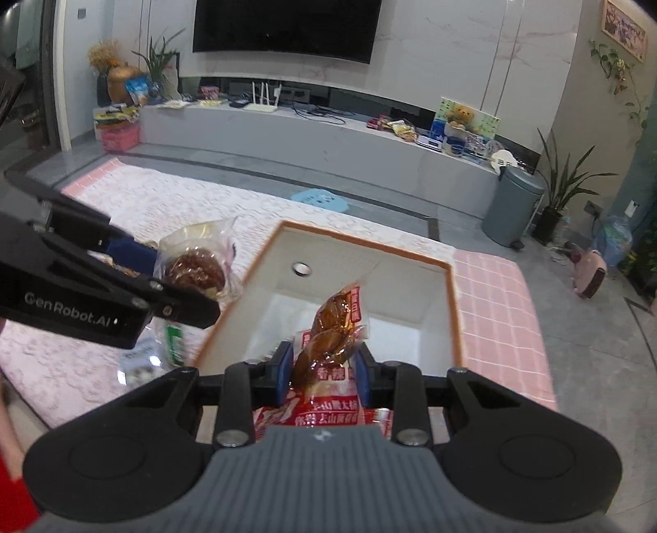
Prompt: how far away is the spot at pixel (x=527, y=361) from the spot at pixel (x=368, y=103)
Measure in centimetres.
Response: 180.8 cm

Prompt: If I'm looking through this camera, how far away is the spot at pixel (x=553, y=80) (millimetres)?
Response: 1174 mm

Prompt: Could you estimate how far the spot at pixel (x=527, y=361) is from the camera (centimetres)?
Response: 40.4 cm

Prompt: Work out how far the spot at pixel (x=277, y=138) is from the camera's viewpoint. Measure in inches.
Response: 67.4 in

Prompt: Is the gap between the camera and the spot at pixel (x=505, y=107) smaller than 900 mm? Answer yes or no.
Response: No

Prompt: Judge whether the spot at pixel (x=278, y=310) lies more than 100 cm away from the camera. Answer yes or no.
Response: No

